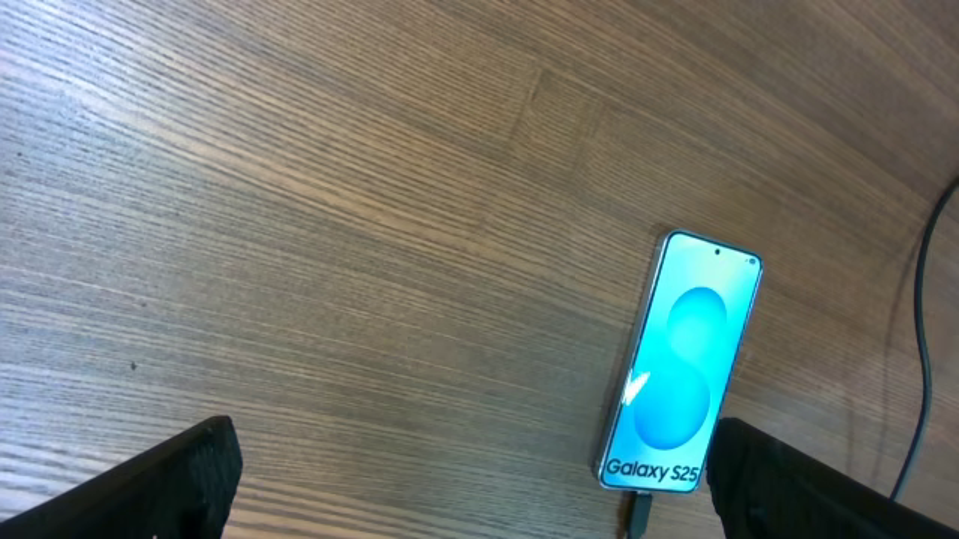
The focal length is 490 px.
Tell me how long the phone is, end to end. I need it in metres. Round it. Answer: 0.14 m.
